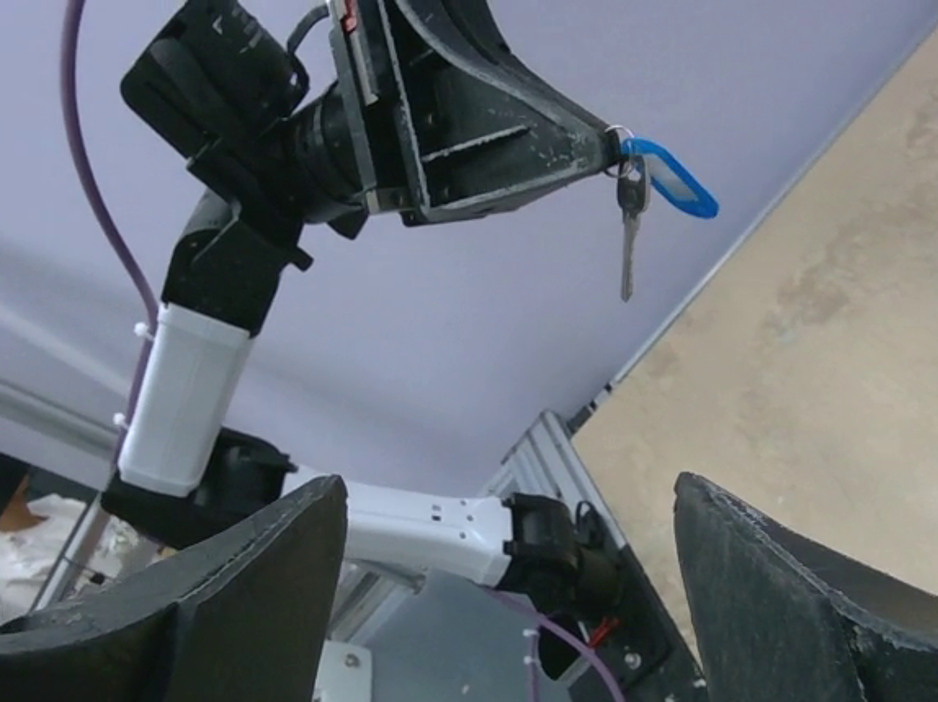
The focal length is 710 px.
Prompt: How far should I advance the hand so its fingertips are level with the key? In millimeters, please. Digits only.
Response: 148

Prompt: How far is it, along the gripper's heading, from the fingertips to the blue tag at pixel (683, 191)? In millimeters, please. Digits only.
Response: 149

Prompt: Do you need to move left to be aligned with the blue tag at pixel (683, 191)?
Response: no

